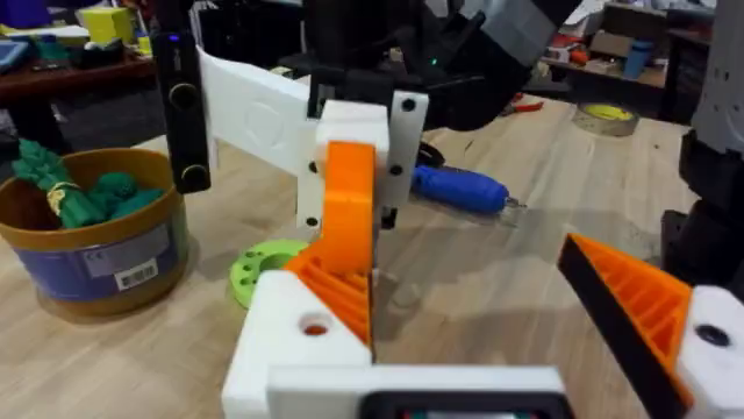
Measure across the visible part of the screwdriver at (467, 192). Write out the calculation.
True size ≈ 4.6 cm
Edge pixels: (464, 210), (472, 172)
Size in the image = √((472 − 464)² + (210 − 172)²) = 39 px
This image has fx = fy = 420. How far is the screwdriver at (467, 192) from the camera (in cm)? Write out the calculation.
Distance = focal length × true size / size in the image = 420 × 4.6 / 39 = 49.5 cm
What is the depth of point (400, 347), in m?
0.35
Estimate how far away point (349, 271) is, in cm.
12.7
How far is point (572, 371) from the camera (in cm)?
33.7
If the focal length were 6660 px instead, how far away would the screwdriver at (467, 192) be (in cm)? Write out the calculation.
Distance = focal length × true size / size in the image = 6660 × 4.6 / 39 = 785.5 cm
